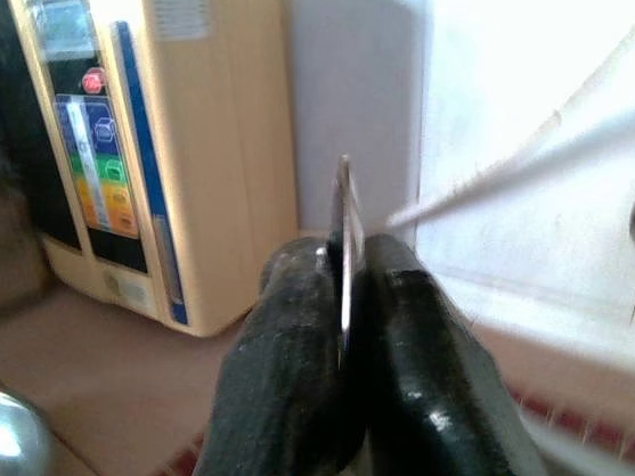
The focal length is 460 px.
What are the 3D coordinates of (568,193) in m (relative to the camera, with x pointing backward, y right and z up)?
(-0.319, 0.174, 0.032)

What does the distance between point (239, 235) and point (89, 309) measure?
180 millimetres

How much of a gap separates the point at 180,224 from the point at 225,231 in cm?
3.9

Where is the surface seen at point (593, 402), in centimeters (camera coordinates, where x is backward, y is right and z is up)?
(-31.1, 18.4, -11.0)

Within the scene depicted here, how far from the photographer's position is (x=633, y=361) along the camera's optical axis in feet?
1.102

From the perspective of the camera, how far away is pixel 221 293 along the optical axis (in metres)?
0.344

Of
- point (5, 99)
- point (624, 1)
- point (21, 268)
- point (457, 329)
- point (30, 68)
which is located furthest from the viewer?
point (21, 268)

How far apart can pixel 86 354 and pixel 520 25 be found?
403 millimetres

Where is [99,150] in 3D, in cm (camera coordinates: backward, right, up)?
(-31.2, -15.4, 6.2)

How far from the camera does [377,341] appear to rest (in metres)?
0.065

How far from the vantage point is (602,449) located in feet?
0.924

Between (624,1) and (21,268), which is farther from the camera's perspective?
(21,268)

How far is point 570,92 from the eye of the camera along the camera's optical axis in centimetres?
29.7

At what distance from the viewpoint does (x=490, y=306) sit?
381 mm

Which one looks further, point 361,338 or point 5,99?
point 5,99

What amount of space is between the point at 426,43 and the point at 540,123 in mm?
100

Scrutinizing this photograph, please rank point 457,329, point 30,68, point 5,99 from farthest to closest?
point 5,99 > point 30,68 > point 457,329

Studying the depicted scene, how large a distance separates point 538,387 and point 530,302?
6.8 cm

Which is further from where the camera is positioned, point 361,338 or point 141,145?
point 141,145

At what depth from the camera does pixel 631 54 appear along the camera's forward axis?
0.896 ft

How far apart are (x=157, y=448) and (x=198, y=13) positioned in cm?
27.3

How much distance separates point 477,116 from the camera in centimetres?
33.4

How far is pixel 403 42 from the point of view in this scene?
344 millimetres
